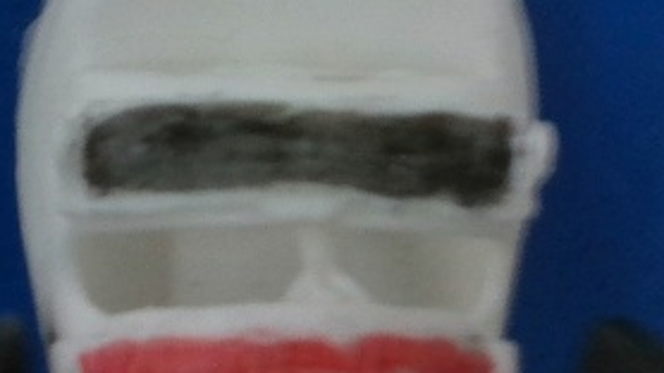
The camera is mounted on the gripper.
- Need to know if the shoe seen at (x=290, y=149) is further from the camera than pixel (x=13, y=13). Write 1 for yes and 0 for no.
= 0
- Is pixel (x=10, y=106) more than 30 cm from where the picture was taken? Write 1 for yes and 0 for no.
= 0
